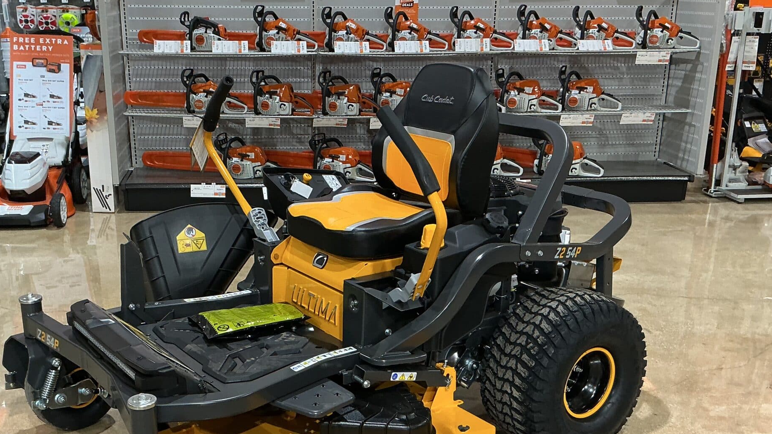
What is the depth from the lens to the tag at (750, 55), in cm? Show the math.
Edge pixels: (752, 35), (748, 70)
Real size parallel to the image plane ~ 24.1 cm
Size in the image = sqrt((752 - 748)**2 + (70 - 35)**2) = 35 px
Focal length ~ 900 px
Distance from the camera = focal length * real size / size in the image = 900 * 24.1 / 35 = 619.7 cm
